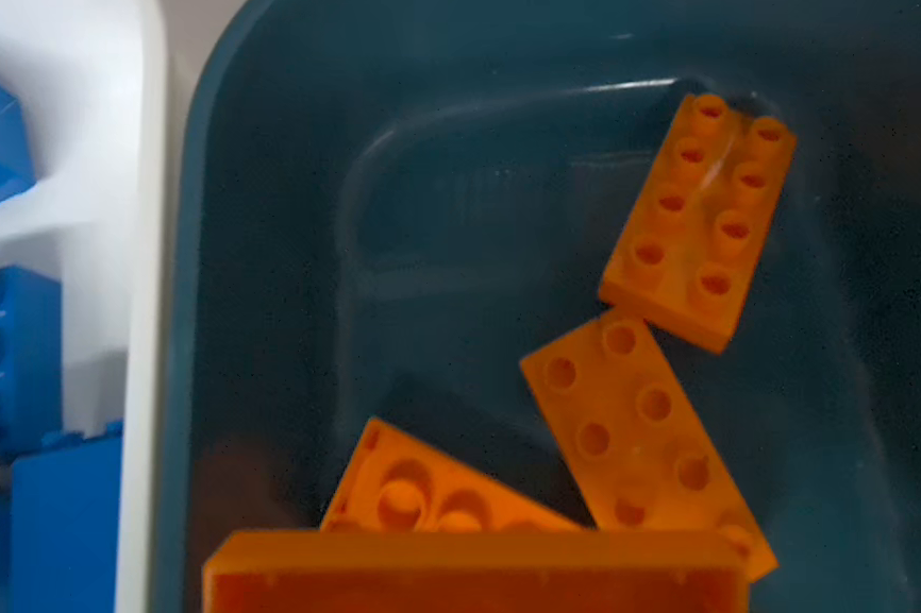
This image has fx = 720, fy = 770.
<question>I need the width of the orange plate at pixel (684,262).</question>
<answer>1.2 inches.</answer>
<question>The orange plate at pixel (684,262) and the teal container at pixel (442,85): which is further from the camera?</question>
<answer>The teal container.</answer>
